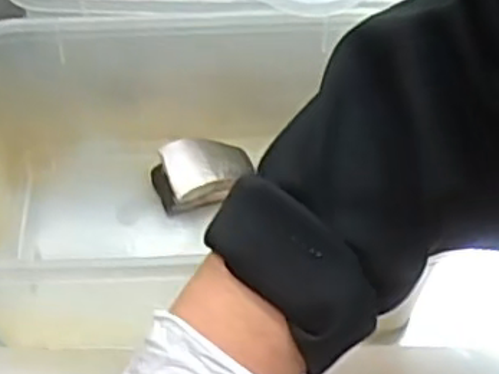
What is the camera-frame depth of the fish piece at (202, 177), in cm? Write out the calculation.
Edge pixels: (150, 170), (254, 170)
True size across the view ≈ 7.4 cm
Apparent size = 254 − 150 = 104 px
Focal length ≈ 820 px
Depth = focal length × true size ÷ apparent size = 820 × 7.4 ÷ 104 = 58.3 cm
